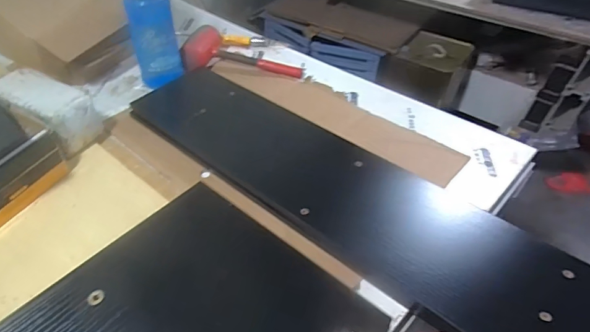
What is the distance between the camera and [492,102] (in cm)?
191.1

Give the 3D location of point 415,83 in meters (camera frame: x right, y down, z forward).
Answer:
(0.442, -0.309, 1.665)

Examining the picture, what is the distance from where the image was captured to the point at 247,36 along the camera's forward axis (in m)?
1.147

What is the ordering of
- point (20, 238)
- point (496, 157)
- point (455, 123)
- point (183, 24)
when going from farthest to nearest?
point (183, 24) → point (455, 123) → point (496, 157) → point (20, 238)

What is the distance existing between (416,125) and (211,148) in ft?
1.437

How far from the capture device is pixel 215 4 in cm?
187.5

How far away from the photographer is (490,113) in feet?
6.349

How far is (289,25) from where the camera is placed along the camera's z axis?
1875 millimetres

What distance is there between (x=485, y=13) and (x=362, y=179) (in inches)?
36.47

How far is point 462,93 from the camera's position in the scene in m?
1.981

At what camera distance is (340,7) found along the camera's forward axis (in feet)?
6.177

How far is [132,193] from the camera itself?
70.9 cm

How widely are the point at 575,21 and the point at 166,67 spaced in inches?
43.67

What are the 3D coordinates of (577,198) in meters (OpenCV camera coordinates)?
(1.277, 0.156, 2.108)

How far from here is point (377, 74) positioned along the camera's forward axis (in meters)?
1.775

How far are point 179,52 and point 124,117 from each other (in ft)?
0.711

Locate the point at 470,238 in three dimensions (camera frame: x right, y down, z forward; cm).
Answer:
(26.8, 11.5, 68.7)

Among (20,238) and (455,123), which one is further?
(455,123)

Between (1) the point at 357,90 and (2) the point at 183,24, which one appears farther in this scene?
(2) the point at 183,24

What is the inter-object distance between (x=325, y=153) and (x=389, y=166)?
112 mm

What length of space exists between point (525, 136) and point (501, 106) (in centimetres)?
17.8

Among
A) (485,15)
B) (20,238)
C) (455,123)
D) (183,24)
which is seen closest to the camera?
(20,238)

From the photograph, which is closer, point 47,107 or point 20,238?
point 20,238
